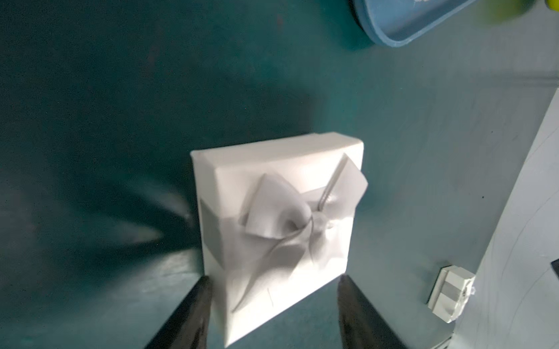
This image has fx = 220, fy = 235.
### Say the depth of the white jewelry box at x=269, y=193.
About 88mm

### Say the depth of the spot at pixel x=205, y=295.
About 89mm

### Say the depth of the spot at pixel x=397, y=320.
About 336mm

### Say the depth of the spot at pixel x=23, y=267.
About 76mm

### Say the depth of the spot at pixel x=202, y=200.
About 94mm

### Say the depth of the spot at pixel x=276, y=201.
About 89mm

